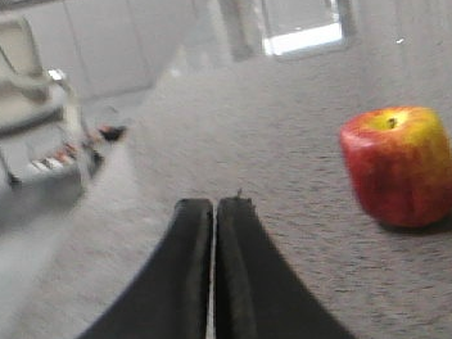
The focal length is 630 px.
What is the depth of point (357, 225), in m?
0.396
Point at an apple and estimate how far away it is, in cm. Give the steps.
Location: (401, 165)
Endpoints: (384, 108), (419, 226)
Span in pixels = sqrt((419 - 384)^2 + (226 - 108)^2) = 123 px
True span: about 7.4 cm
Depth = focal length * true span / span in pixels = 630 * 7.4 / 123 = 37.9 cm
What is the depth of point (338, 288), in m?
0.338
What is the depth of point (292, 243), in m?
0.394
